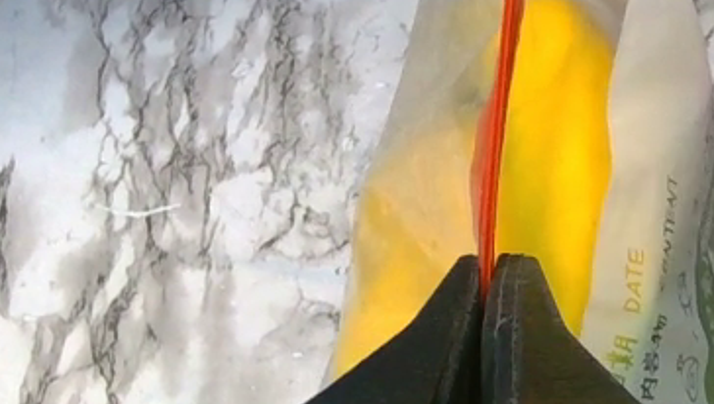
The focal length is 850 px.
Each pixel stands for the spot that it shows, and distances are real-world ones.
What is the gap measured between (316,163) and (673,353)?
0.861 ft

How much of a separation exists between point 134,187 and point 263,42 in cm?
9.2

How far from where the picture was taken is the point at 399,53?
418mm

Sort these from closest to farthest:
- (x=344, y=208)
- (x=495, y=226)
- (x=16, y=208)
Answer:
1. (x=495, y=226)
2. (x=344, y=208)
3. (x=16, y=208)

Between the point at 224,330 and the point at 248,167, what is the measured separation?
7.6cm

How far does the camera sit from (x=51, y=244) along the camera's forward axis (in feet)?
1.406

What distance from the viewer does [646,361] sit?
0.160m

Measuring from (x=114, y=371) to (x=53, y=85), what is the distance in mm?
148

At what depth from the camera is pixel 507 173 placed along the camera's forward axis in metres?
0.166

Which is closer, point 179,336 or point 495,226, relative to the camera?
point 495,226

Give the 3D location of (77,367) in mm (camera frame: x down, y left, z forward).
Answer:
(72, 119, 408)

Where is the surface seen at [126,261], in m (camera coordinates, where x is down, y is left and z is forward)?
(0.027, 0.101, 0.417)

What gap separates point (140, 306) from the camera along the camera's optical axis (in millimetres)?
409

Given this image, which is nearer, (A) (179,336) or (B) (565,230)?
(B) (565,230)

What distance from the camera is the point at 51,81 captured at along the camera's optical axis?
455 millimetres

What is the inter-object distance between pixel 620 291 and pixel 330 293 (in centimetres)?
24.1

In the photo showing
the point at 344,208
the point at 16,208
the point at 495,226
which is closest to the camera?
the point at 495,226

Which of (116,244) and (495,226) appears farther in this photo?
(116,244)

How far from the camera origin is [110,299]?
413 mm

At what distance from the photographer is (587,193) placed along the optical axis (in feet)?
0.541

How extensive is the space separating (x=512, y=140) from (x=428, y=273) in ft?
0.107

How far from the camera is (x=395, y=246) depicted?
0.621 feet

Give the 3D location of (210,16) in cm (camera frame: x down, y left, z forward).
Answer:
(-9.3, 7.0, 44.7)
